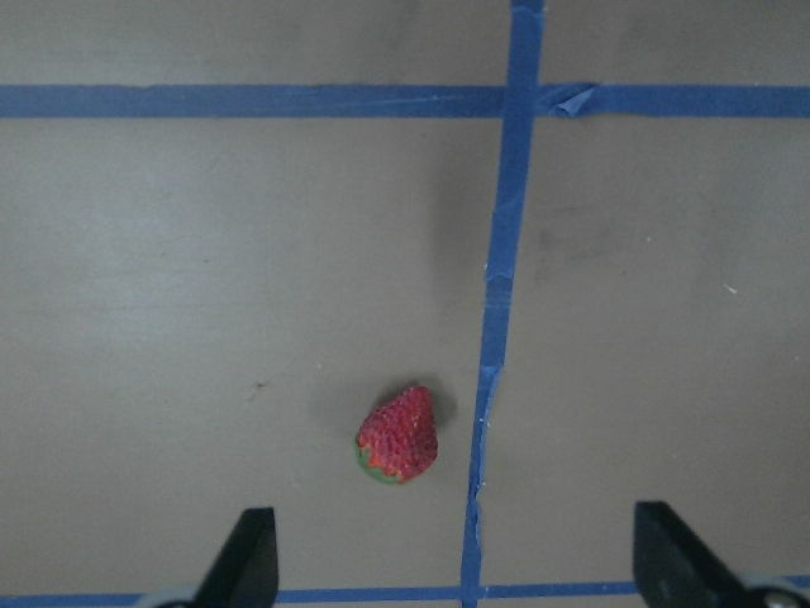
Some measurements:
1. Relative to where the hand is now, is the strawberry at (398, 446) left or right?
Left, no doubt.
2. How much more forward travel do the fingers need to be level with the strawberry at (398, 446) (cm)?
I'd say 5.7 cm.
